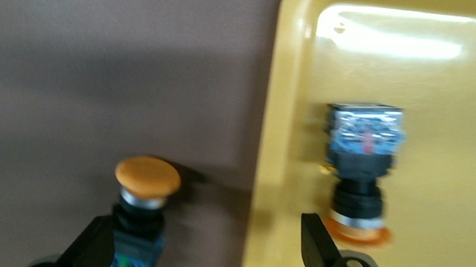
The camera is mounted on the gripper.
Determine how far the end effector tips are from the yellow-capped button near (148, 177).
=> 4.8 cm
